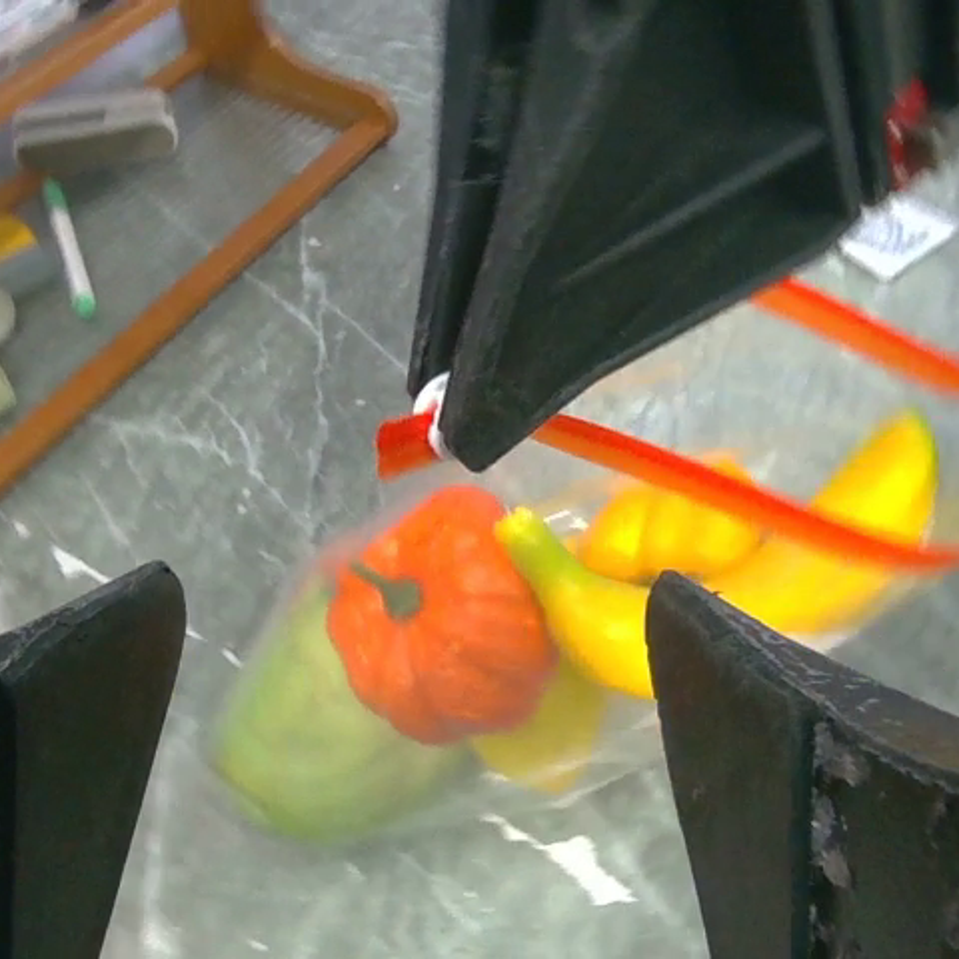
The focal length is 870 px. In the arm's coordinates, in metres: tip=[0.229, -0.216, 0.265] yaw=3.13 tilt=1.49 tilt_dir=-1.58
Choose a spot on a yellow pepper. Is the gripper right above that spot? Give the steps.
Yellow pepper: pixel (698, 530)
Spot straight below the gripper: (450, 876)
Offset right in the picture ≈ 0.077 m
Offset up in the picture ≈ 0.063 m
Picture right, in the arm's axes = (cos(yaw), sin(yaw)) = (cos(3.13), sin(3.13)) = (-1.000, 0.012)
Picture up, in the arm's axes = (-sin(yaw), cos(yaw)) = (-0.012, -1.000)
Move = offset right × picture right + offset up × picture up = 0.077 × (-1.000, 0.012) + 0.063 × (-0.012, -1.000) = (-0.078, -0.062) m
Goal = tip + move = (0.229, -0.216) + (-0.078, -0.062) = (0.151, -0.278) m
Distance to move = √((-0.078)² + (-0.062)²) = 0.100 m
Lined up (within 0.02 m)? 0.100 ≥ 0.02, so no
